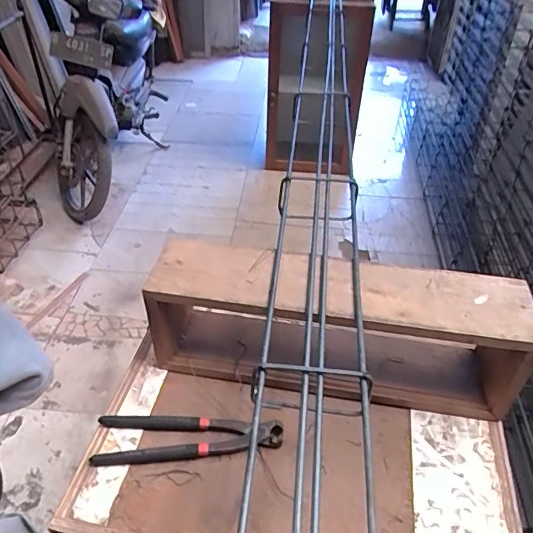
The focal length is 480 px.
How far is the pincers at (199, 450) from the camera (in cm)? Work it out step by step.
Opposite edges: (99, 423), (282, 424)
Real size ≈ 22.0 cm
Size in the image = √((282 − 99)² + (424 − 423)²) = 183 px
Distance = focal length × real size ÷ size in the image = 480 × 22.0 ÷ 183 = 57.7 cm
